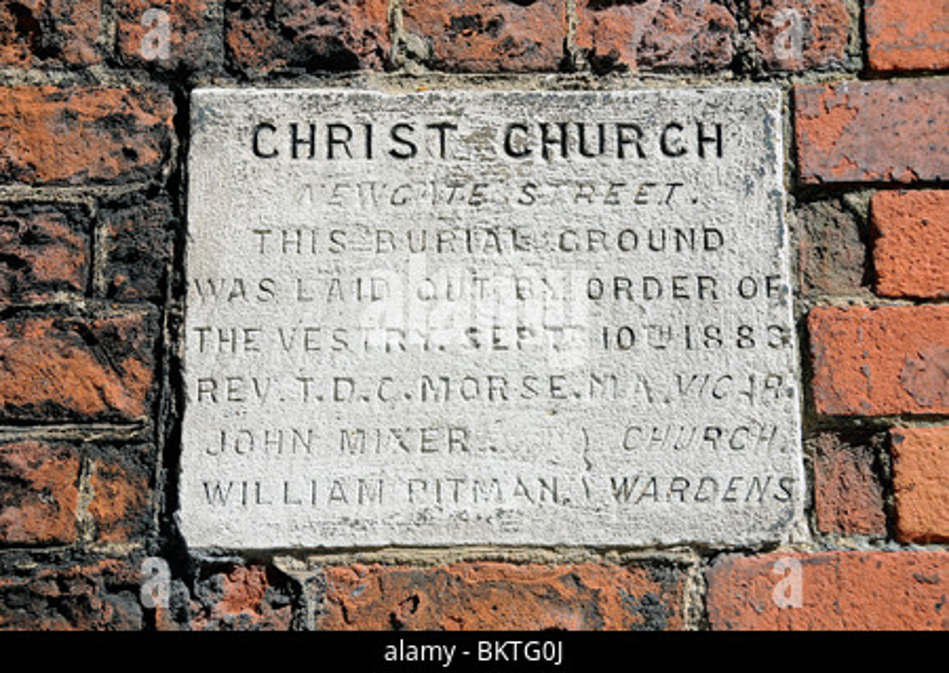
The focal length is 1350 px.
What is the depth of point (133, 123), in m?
0.881
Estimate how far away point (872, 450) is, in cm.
85.3
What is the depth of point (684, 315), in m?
0.861
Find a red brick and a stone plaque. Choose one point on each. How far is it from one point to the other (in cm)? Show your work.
Red brick: at (502, 595), depth ≈ 84.9 cm
Stone plaque: at (488, 321), depth ≈ 86.3 cm
Offset across the image ≈ 17.3 cm
Depth offset = 86.3 − 84.9 = 1.4 cm
Straight-line distance = √(offset across the image² + depth offset²) = √(17.3² + 1.4²) = 17.4 cm
